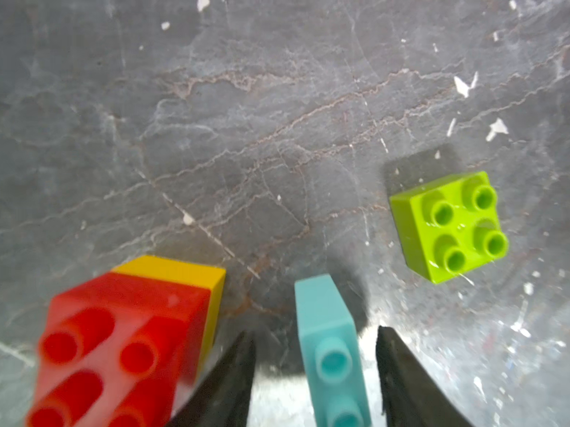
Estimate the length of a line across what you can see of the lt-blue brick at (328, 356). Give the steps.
Physical span: about 1.5 cm
Endpoints: (302, 361), (359, 352)
Span in pixels = sqrt((359 - 302)^2 + (361 - 352)^2) = 58 px
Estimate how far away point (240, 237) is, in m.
0.098
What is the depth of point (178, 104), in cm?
9.3
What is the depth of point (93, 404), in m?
0.056
